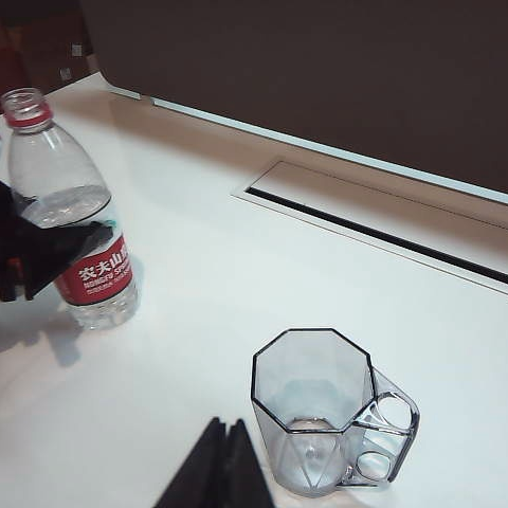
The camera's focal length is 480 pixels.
From the jaws, how far left or right is the bottle?
left: 6.3 inches
From the jaws, how far left or right is the mug?
right: 1.6 inches
How far is it, along the gripper's heading, from the fingertips to the bottle?
10.8 inches
After going 6 inches forward, am I still short of the mug? (Y/N)
Y
